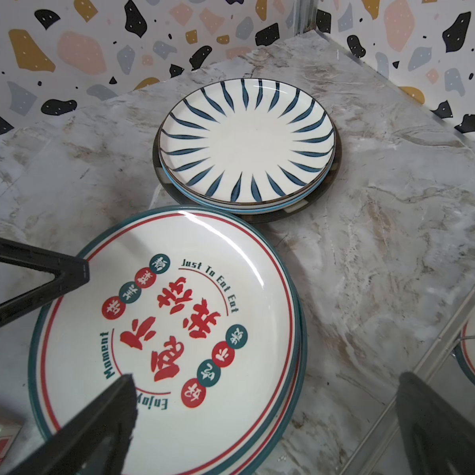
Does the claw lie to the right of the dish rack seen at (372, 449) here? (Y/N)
N
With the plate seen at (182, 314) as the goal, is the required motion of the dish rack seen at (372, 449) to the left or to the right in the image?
left
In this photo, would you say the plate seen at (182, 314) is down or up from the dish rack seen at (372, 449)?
up
